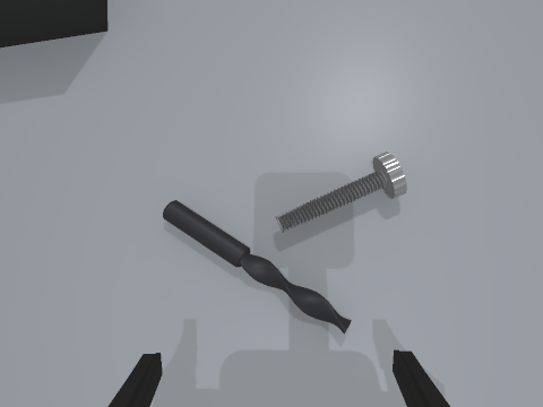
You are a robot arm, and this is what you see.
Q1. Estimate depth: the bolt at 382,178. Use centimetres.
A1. roughly 18.1 centimetres

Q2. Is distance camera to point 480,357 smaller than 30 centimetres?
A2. yes

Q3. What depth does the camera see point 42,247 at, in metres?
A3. roughly 0.200 metres

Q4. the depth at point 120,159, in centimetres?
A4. roughly 20.8 centimetres

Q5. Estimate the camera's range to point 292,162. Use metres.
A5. roughly 0.200 metres

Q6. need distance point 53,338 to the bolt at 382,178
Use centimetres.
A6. roughly 15.3 centimetres

